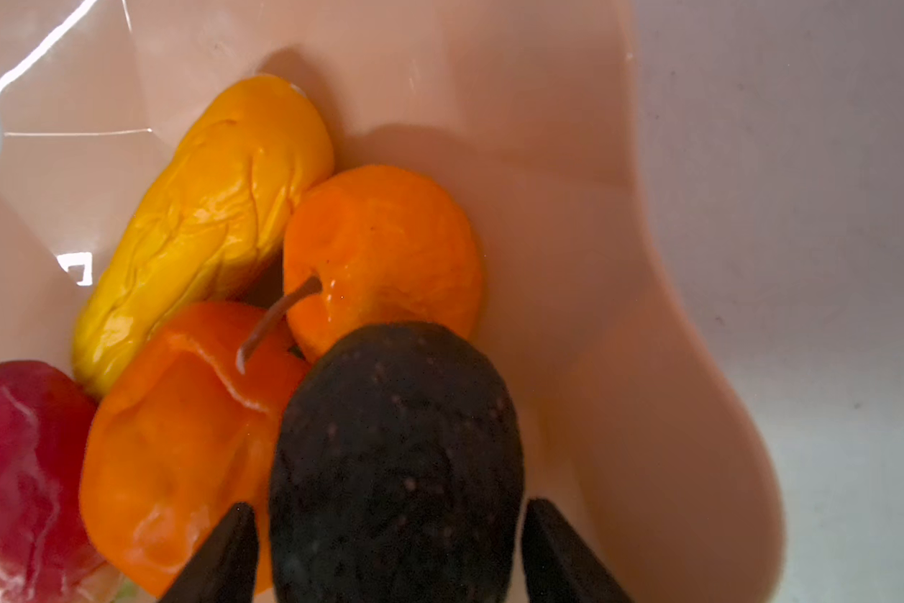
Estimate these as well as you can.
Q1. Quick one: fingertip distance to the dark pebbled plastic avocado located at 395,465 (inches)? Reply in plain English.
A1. The dark pebbled plastic avocado located at 395,465 sits 0.9 in from the gripper's fingertips.

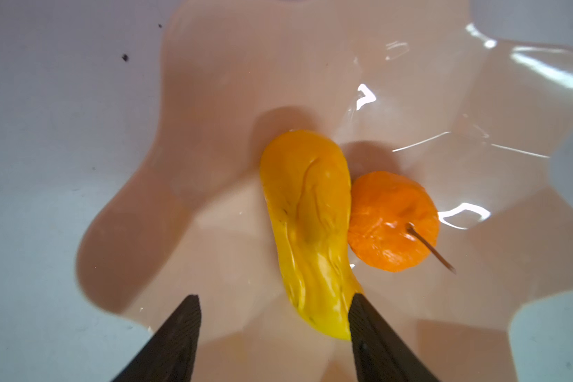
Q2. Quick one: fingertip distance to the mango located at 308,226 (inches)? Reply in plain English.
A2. The mango located at 308,226 sits 1.7 in from the gripper's fingertips.

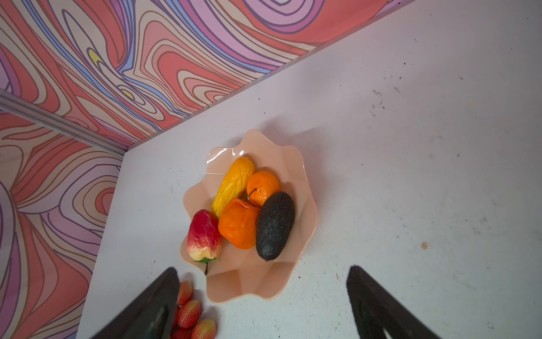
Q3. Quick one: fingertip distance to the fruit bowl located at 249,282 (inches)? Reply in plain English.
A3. The fruit bowl located at 249,282 sits 8.4 in from the gripper's fingertips.

